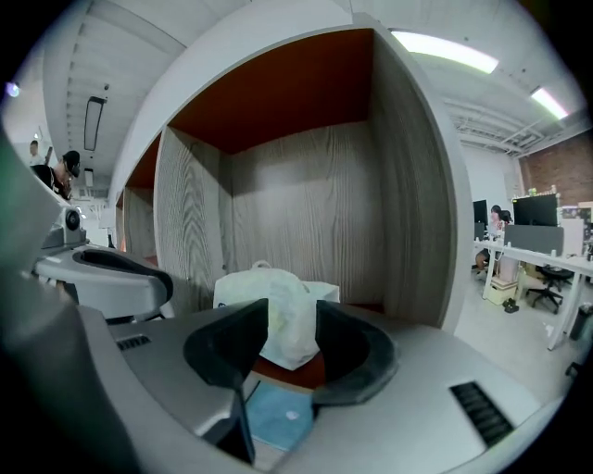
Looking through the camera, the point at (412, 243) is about 88 mm away.
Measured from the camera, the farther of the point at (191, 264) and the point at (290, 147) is the point at (290, 147).
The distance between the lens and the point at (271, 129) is 177 mm.
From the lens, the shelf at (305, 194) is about 197 mm away.
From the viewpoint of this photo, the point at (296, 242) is 206 mm away.
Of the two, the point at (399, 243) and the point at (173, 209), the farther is the point at (173, 209).
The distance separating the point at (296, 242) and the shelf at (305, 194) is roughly 70 mm.
